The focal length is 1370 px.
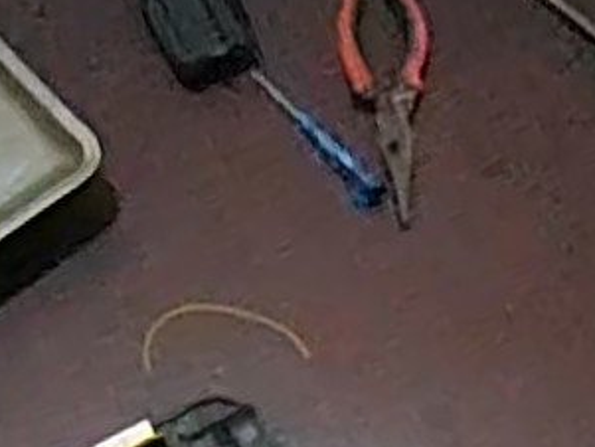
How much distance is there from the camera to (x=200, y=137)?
0.765 m

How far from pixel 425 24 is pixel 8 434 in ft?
1.050

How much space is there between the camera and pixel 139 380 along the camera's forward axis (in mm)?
682

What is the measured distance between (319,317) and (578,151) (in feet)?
0.548

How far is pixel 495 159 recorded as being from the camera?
745 mm

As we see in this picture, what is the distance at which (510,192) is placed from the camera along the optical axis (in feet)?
2.408

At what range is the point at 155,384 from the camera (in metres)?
0.680

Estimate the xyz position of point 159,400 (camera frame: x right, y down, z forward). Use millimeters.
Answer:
(-69, 88, 674)

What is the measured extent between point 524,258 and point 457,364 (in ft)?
0.235

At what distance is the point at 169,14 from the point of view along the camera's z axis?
806mm

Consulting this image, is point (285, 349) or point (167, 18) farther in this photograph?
point (167, 18)

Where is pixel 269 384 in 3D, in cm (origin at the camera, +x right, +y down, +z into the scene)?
(-1.4, 8.0, 67.3)

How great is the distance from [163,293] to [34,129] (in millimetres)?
109

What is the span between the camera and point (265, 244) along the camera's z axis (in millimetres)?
727

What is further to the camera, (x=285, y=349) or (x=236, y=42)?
(x=236, y=42)

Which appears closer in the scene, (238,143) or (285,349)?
(285,349)

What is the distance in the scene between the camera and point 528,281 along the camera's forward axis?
0.703 m

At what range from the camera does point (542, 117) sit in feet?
2.469

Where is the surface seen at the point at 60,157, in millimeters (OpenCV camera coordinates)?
(-123, -35, 709)

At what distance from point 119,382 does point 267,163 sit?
152mm

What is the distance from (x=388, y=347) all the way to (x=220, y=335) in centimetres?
8.5
